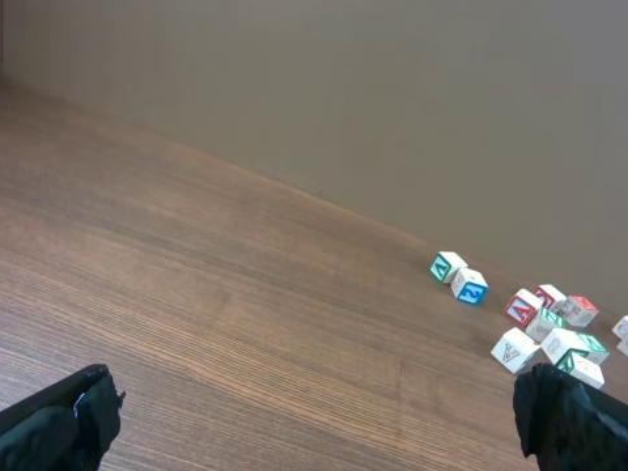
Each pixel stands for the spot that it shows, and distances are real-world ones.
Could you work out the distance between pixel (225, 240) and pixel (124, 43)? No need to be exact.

Around 0.35 meters.

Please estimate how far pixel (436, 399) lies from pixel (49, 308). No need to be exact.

Around 0.31 meters.

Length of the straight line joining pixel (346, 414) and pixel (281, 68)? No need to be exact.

Around 0.44 meters.

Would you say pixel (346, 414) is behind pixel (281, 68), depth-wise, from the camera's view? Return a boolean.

False

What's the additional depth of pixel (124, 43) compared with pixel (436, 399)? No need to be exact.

Around 0.24 meters.

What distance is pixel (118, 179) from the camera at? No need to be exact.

Around 0.49 meters.

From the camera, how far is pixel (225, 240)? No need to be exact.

Around 0.46 meters.

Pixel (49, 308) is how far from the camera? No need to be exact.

Around 0.31 meters.

